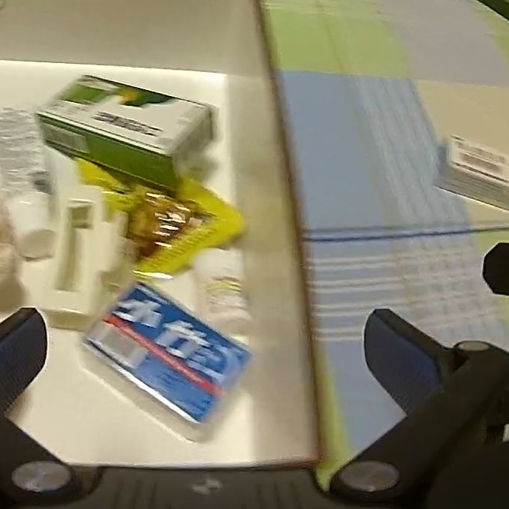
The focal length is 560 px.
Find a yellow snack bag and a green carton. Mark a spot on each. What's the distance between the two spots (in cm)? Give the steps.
Yellow snack bag: pixel (179, 223), depth ≈ 35.1 cm
Green carton: pixel (125, 131), depth ≈ 34.9 cm
Gap across the image ≈ 6.7 cm
Depth gap = 35.1 - 34.9 = 0.2 cm
Total distance = sqrt(gap across the image^2 + depth gap^2) = sqrt(6.7^2 + 0.2^2) = 6.7 cm
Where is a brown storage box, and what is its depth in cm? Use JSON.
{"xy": [281, 125], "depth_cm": 28.1}
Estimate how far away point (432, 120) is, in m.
0.480
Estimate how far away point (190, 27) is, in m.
0.431
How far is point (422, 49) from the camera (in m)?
0.547
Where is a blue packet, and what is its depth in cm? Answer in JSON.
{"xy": [167, 359], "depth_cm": 27.8}
